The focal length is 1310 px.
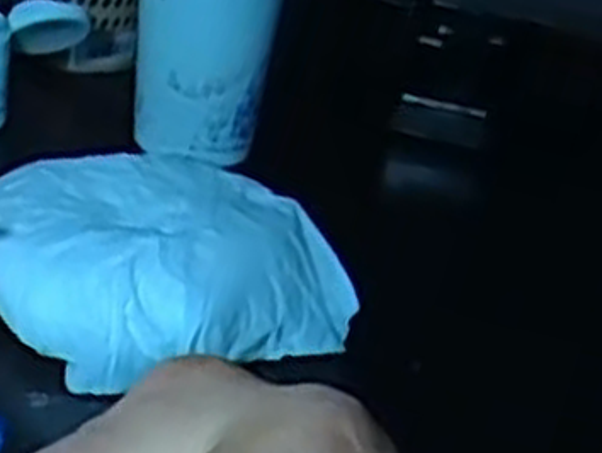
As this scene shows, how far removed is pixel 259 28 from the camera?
1.855ft

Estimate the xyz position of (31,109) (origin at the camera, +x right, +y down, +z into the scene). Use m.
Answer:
(-0.131, -0.057, 0.630)

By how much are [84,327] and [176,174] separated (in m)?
0.098

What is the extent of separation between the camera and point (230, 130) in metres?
0.588

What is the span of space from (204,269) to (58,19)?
20.7cm

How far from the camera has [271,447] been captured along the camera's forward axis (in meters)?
0.171

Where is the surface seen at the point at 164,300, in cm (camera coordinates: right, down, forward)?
(-4.4, 2.4, 42.2)

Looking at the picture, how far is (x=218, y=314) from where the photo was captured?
17.08 inches

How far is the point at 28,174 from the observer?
1.591 feet

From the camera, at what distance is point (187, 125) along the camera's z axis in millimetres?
584

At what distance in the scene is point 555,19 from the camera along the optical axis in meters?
0.689

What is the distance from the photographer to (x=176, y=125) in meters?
0.583

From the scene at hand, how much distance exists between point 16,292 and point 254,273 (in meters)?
0.081

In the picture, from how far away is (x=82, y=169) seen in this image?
494 millimetres

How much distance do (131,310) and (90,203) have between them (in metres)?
0.064

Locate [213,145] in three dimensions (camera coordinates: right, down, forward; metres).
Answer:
(-0.040, -0.036, 0.589)
